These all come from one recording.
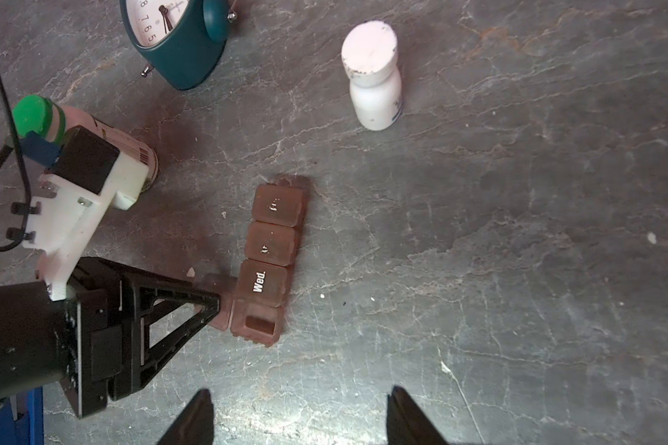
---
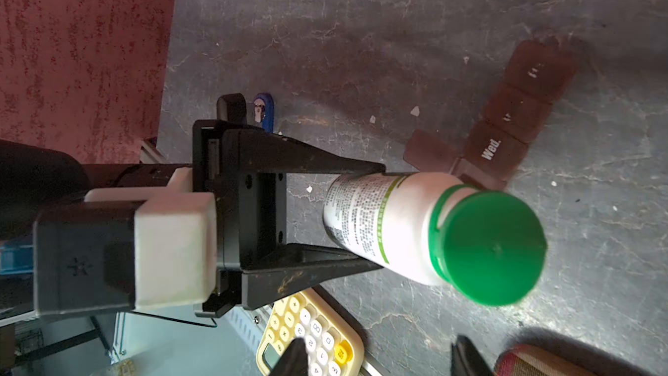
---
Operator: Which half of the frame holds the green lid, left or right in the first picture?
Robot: left
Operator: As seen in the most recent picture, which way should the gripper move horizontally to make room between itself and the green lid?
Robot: left
